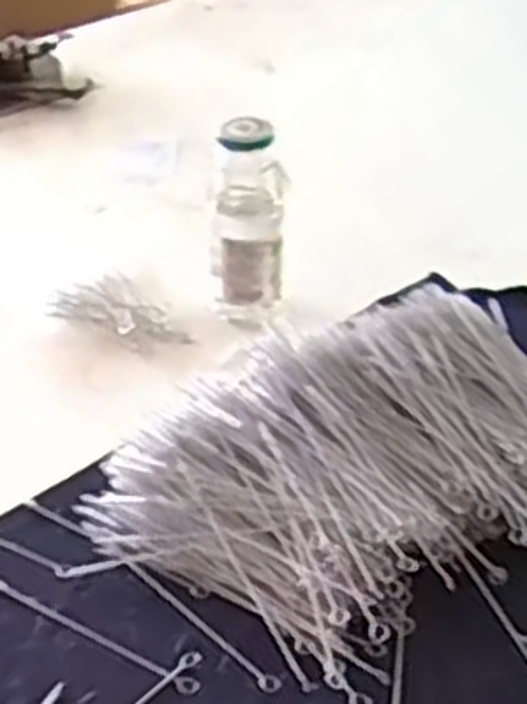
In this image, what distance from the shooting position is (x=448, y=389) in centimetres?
74.9

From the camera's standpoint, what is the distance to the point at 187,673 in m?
0.634

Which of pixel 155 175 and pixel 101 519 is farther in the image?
pixel 155 175

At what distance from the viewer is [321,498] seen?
68.7 centimetres

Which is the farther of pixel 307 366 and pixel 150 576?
pixel 307 366

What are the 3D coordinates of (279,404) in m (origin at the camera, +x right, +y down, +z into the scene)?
(0.010, 0.034, 0.740)

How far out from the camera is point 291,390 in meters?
0.746

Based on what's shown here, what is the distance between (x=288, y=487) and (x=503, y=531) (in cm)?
13.0

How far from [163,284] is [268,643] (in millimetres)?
372

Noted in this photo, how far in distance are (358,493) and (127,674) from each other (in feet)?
0.567

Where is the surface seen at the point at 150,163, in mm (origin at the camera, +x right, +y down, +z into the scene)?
(-114, -191, 1130)

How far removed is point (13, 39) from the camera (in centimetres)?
121.2

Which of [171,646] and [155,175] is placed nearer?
[171,646]

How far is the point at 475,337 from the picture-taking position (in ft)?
2.591

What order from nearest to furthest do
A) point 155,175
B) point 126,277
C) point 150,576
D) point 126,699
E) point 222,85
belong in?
point 126,699, point 150,576, point 126,277, point 155,175, point 222,85

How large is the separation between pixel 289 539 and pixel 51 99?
0.688 m

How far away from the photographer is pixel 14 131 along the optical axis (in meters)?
1.178

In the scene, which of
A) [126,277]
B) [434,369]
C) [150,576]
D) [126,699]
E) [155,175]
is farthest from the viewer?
[155,175]

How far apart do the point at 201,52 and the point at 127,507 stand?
2.418ft

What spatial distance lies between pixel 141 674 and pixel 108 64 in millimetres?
812

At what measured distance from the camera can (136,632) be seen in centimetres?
65.4

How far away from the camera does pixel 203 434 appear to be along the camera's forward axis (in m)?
0.733

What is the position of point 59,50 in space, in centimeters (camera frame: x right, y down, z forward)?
(-22.8, -33.7, 124.1)
